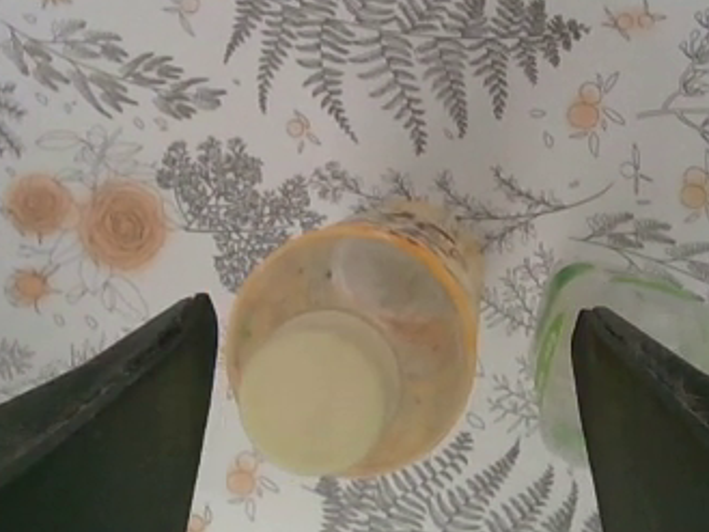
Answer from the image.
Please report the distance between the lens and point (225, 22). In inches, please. Looks like 14.8 inches.
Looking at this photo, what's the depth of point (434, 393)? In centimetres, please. The camera is 19.7 centimetres from point (434, 393).
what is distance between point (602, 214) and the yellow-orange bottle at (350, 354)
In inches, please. My estimate is 8.8 inches.
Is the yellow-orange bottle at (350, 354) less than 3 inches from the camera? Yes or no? No.
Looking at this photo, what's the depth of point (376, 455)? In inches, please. Looks like 7.2 inches.
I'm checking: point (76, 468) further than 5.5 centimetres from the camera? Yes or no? Yes.
